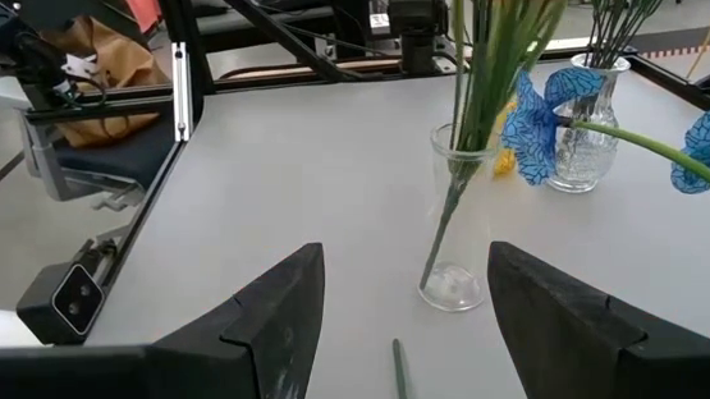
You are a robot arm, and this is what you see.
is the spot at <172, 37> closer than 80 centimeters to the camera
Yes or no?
Yes
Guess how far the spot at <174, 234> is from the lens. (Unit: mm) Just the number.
425
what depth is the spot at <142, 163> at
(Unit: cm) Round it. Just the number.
115
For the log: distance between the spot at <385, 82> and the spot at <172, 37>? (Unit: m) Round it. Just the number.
0.33
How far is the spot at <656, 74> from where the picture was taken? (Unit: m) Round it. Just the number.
0.64
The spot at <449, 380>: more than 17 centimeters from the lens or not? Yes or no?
Yes
